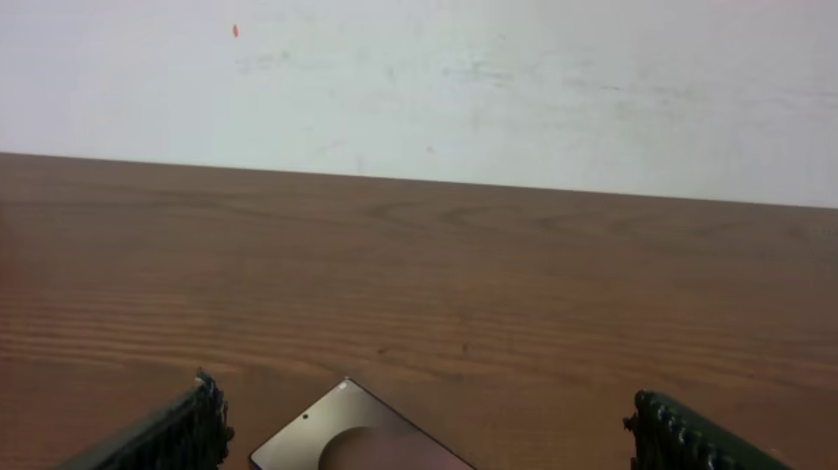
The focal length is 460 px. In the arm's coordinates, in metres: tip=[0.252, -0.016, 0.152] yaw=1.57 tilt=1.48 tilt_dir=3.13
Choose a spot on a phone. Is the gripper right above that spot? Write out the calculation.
Phone: pixel (369, 458)
Spot straight below the gripper: below the image
Error right in the image ~ -0.025 m
Error up in the image ~ 0.096 m
Image right, in the arm's axes = (cos(yaw), sin(yaw)) = (cos(1.57), sin(1.57)) = (0.001, 1.000)
Image up, in the arm's axes = (-sin(yaw), cos(yaw)) = (-1.000, 0.001)
Move = error right * image right + error up * image up = -0.025 * (0.001, 1.000) + 0.096 * (-1.000, 0.001) = (-0.096, -0.025) m
Goal = tip + move = (0.252, -0.016) + (-0.096, -0.025) = (0.156, -0.041) m
Distance to move = sqrt((-0.096)**2 + (-0.025)**2) = 0.099 m
Lined up (within 0.02 m)? 0.099 >= 0.02, so no
